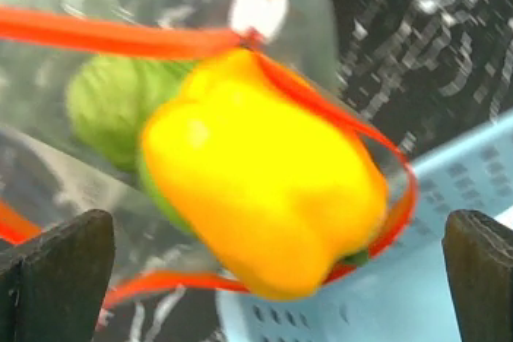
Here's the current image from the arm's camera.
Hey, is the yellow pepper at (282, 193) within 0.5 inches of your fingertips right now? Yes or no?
no
